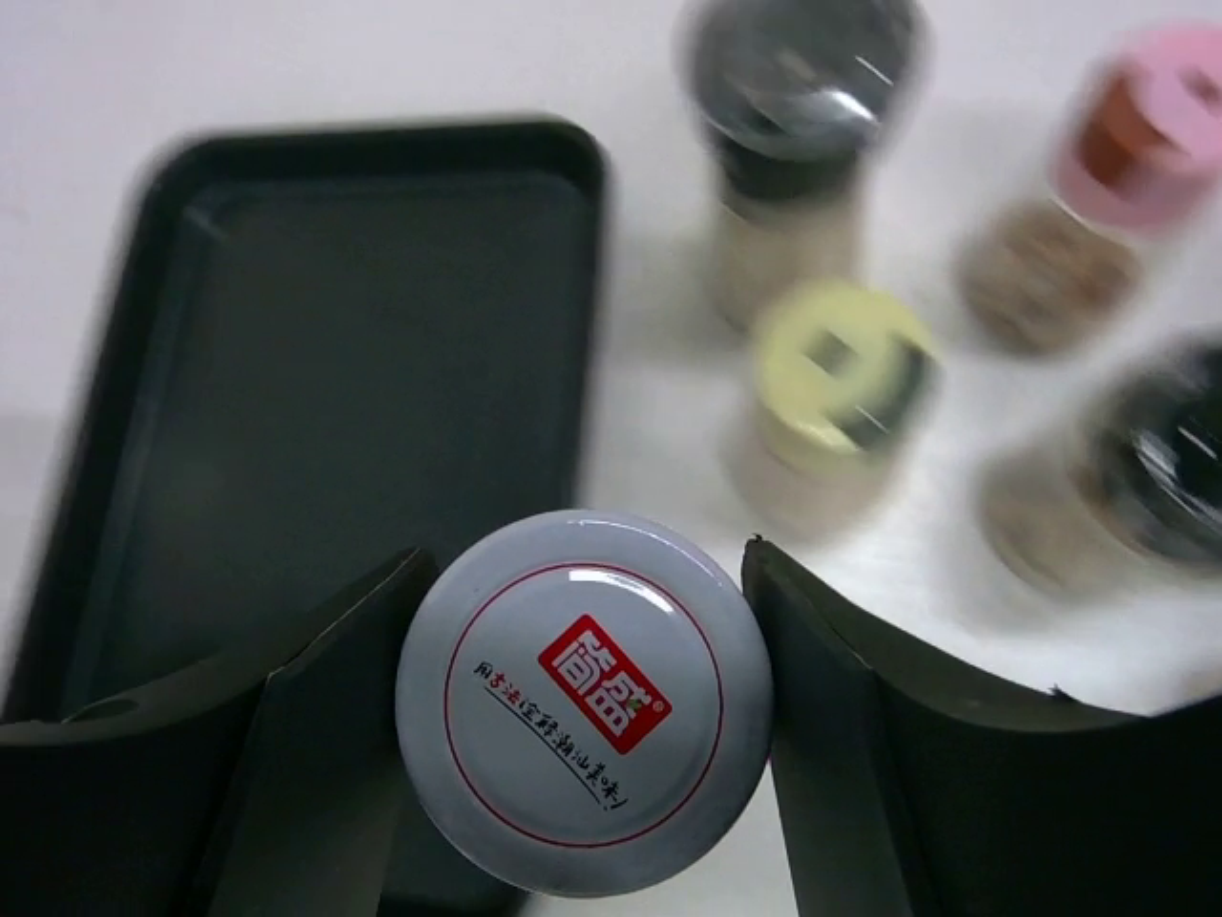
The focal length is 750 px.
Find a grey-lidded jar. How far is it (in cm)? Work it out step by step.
Position in the image: (583, 726)
Edge pixels: (396, 703), (772, 703)
Span in the image = 772 − 396 = 376 px
Physical span ≈ 5.9 cm
Depth = focal length × physical span / span in the image = 750 × 5.9 / 376 = 11.8 cm
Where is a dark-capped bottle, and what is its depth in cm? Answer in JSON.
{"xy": [802, 115], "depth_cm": 19.1}
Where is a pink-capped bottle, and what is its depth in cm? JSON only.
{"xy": [1142, 155], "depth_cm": 19.9}
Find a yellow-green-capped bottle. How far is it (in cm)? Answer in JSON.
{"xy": [841, 373], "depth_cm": 19.7}
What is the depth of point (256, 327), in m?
0.362
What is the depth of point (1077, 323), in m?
0.275
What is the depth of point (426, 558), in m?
0.143
